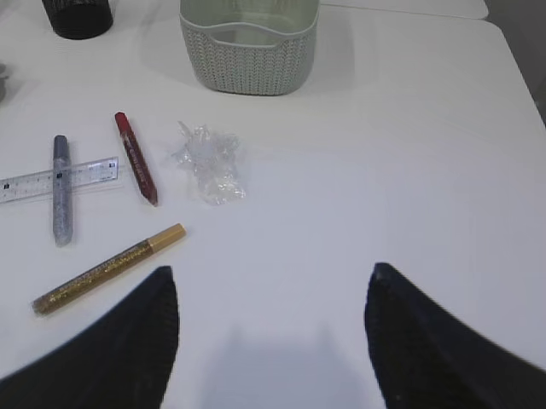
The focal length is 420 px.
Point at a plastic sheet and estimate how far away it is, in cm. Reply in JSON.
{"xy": [209, 158], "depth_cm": 44.1}
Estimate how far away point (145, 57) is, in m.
0.54
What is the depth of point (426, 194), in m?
0.43
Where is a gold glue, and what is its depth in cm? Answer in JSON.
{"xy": [106, 269], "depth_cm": 34.8}
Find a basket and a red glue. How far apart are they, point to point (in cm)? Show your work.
Basket: at (250, 46), depth ≈ 43.8 cm
Red glue: at (136, 158), depth ≈ 41.9 cm
Gap in the image plane ≈ 16.4 cm
Depth gap = 43.8 - 41.9 = 1.9 cm
Distance = √(gap in the image plane² + depth gap²) = √(16.4² + 1.9²) = 16.5 cm
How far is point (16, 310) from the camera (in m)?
0.33
